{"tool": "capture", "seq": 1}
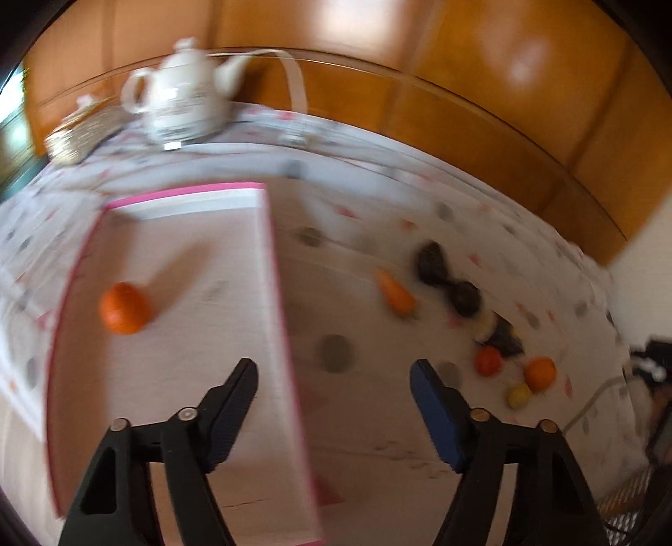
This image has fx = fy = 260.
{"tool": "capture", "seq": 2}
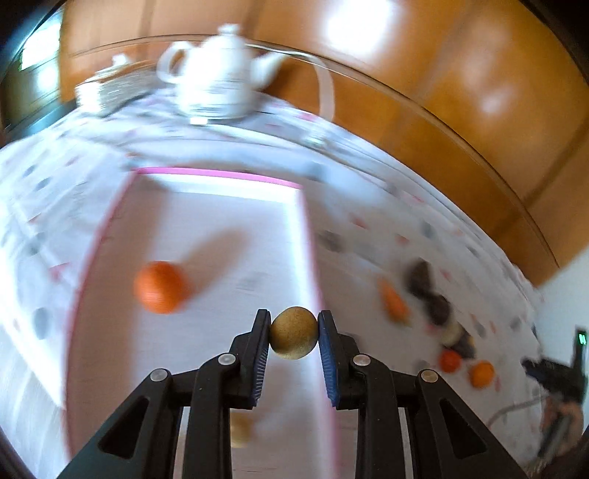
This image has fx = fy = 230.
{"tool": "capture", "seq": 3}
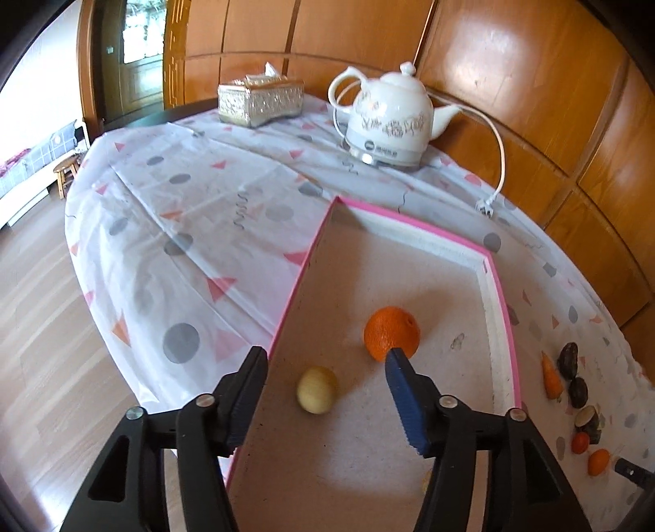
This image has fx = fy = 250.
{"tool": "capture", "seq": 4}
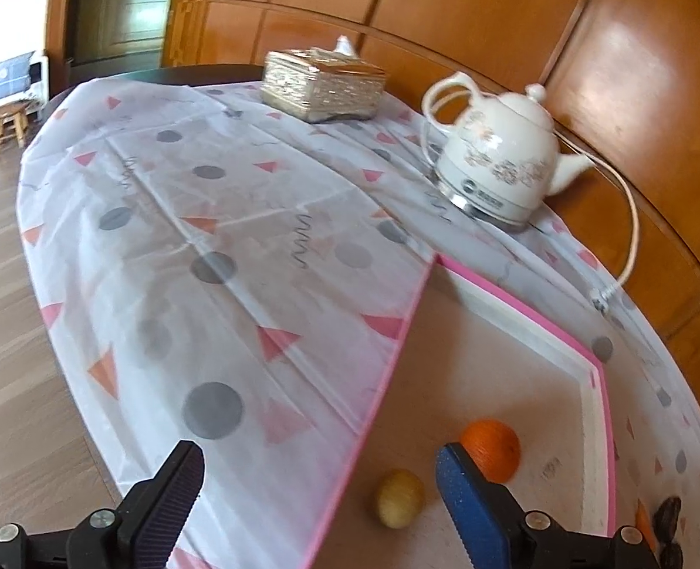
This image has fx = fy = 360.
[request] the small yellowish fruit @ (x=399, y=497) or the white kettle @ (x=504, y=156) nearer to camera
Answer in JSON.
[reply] {"result": "small yellowish fruit"}
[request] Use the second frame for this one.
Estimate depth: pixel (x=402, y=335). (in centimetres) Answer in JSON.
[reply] {"result_cm": 22.0}
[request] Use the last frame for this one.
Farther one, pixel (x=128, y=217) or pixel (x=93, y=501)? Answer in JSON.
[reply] {"result": "pixel (x=93, y=501)"}
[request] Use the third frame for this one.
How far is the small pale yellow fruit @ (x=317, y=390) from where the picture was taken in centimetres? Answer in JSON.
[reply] {"result_cm": 13.3}
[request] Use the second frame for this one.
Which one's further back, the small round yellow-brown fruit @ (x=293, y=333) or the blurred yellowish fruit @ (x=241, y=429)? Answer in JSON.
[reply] {"result": "blurred yellowish fruit"}
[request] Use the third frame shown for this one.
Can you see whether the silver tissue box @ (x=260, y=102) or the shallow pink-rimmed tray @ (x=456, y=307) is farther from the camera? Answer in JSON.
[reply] {"result": "silver tissue box"}
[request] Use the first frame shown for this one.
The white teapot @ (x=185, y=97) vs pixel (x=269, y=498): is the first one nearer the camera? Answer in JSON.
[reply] {"result": false}
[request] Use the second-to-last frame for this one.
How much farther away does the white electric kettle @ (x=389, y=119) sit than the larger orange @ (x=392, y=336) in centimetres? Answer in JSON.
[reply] {"result_cm": 17.3}
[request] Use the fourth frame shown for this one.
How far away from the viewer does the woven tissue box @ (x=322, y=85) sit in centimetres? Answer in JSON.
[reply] {"result_cm": 46.7}
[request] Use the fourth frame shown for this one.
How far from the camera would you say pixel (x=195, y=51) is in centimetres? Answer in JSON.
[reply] {"result_cm": 106.8}
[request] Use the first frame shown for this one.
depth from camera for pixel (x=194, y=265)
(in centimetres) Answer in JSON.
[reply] {"result_cm": 20.3}
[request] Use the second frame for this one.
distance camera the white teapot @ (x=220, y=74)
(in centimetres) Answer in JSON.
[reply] {"result_cm": 26.4}
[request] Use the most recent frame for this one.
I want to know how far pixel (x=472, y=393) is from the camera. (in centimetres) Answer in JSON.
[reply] {"result_cm": 22.3}
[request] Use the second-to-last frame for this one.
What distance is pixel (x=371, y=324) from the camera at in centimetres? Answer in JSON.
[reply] {"result_cm": 16.1}
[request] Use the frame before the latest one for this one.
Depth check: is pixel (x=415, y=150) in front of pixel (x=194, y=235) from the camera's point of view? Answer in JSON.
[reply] {"result": false}
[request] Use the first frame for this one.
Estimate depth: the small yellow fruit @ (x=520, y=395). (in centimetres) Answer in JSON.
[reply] {"result_cm": 18.8}
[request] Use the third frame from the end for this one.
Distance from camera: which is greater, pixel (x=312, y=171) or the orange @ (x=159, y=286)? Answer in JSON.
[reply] {"result": "pixel (x=312, y=171)"}
